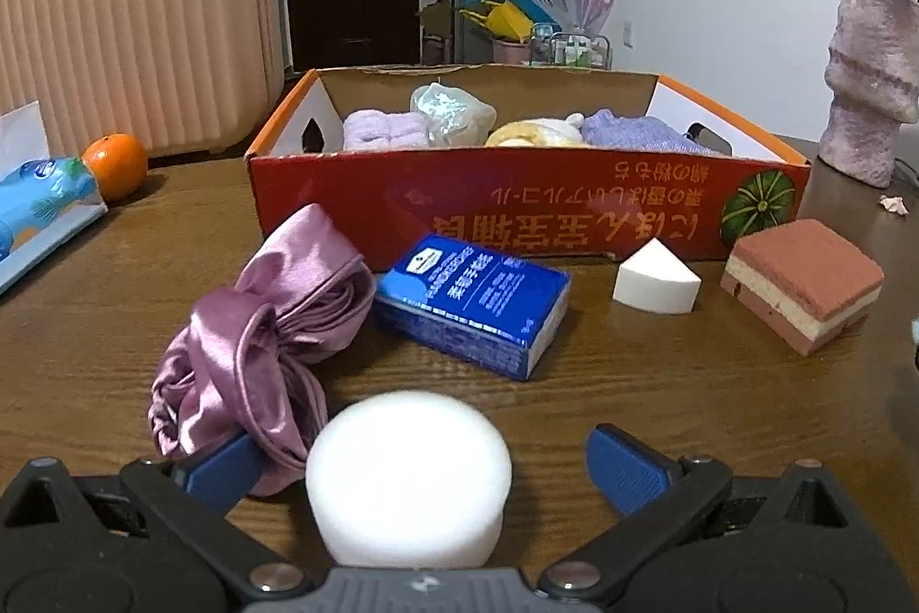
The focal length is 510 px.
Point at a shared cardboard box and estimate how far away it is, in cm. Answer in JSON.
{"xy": [526, 203], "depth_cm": 24.9}
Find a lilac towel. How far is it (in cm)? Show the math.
Pixel: (367, 129)
Opposite edges: (344, 130), (428, 128)
Size in pixels = sqrt((428 - 344)^2 + (130 - 128)^2) = 84 px
Physical size ≈ 5.4 cm
Depth = focal length * physical size / size in pixels = 510 * 5.4 / 84 = 32.8 cm
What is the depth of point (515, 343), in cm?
19.5
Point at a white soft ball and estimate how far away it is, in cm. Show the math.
Pixel: (409, 477)
Opposite edges: (305, 479), (510, 479)
Size in pixels = 510 - 305 = 205 px
Physical size ≈ 5.8 cm
Depth = focal length * physical size / size in pixels = 510 * 5.8 / 205 = 14.4 cm
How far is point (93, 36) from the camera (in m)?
0.34
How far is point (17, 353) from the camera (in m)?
0.22
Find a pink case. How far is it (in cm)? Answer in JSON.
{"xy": [147, 30], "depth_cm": 34.6}
